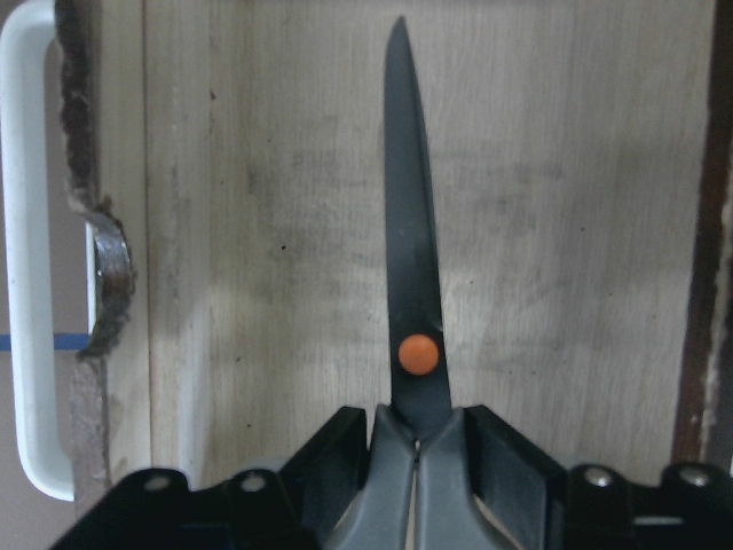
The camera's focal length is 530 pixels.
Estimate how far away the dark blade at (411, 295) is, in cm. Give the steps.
True size: about 9.7 cm
Edges: (389, 40), (424, 437)
Apparent size = sqrt((424 - 389)^2 + (437 - 40)^2) = 399 px
Depth = focal length * true size / apparent size = 530 * 9.7 / 399 = 12.9 cm
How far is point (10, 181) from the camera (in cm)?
16.8
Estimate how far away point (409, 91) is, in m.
0.127
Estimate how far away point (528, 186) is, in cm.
20.1
